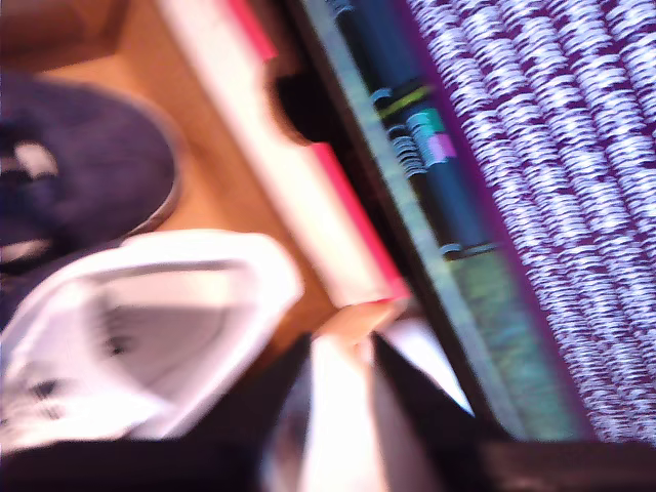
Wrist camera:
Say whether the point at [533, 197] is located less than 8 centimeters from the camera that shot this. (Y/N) N.
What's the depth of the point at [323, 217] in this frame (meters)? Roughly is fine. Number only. 0.23
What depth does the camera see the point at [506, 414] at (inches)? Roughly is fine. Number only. 10
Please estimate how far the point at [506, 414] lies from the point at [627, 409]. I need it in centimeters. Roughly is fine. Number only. 6
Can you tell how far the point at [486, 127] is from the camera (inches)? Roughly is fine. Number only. 8
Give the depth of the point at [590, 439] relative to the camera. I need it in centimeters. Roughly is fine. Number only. 23
